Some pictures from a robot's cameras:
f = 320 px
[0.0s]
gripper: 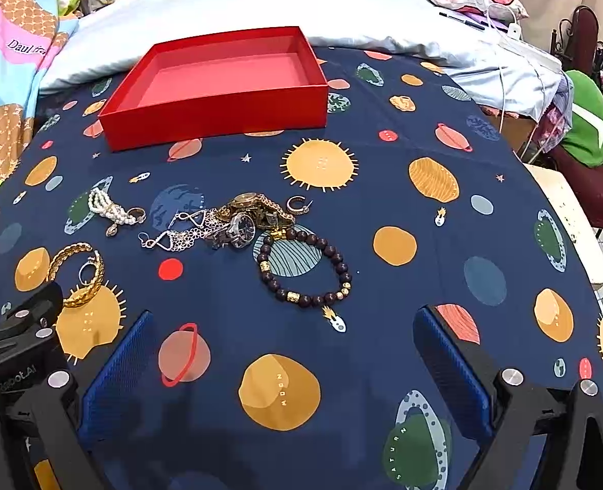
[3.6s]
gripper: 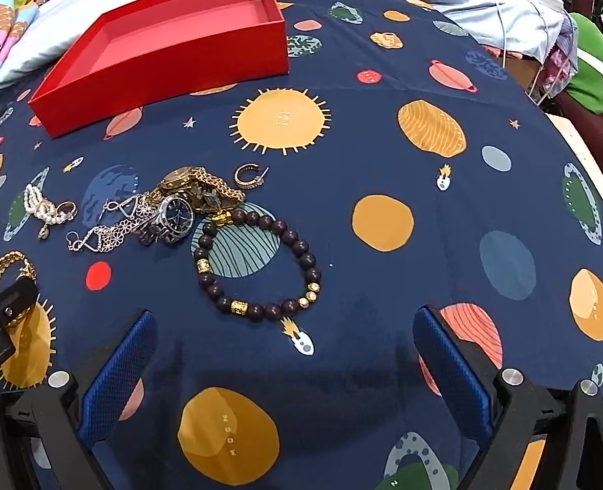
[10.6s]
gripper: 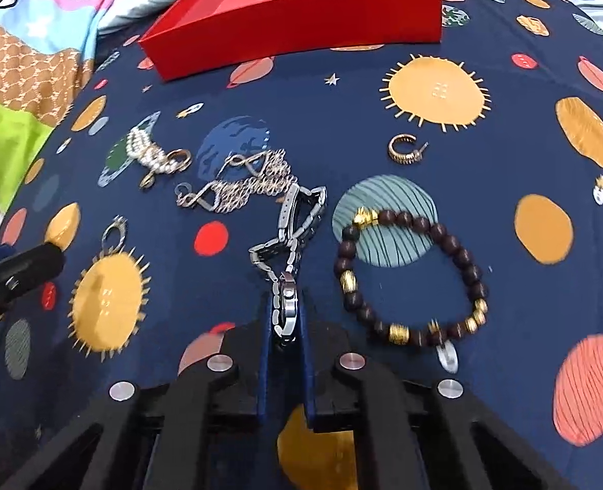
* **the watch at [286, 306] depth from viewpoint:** 11.8 centimetres
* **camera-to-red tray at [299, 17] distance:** 18.2 centimetres
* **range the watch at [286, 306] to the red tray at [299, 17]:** 19.4 centimetres
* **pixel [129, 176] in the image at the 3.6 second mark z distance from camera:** 19.6 centimetres
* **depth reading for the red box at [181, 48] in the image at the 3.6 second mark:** 19.4 centimetres
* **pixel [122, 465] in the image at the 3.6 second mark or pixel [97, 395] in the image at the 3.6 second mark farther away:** pixel [122, 465] in the image at the 3.6 second mark
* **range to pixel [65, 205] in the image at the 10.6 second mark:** 21.0 centimetres
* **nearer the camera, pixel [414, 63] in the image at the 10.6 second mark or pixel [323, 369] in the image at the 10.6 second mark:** pixel [323, 369] in the image at the 10.6 second mark
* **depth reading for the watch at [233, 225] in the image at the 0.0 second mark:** 22.0 centimetres
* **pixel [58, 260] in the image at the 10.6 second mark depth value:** 12.8 centimetres
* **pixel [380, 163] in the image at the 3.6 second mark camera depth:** 18.9 centimetres
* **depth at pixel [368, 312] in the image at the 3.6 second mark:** 14.7 centimetres
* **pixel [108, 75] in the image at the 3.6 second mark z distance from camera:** 19.3 centimetres
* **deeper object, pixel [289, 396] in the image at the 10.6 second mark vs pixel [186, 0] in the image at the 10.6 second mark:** pixel [186, 0] in the image at the 10.6 second mark
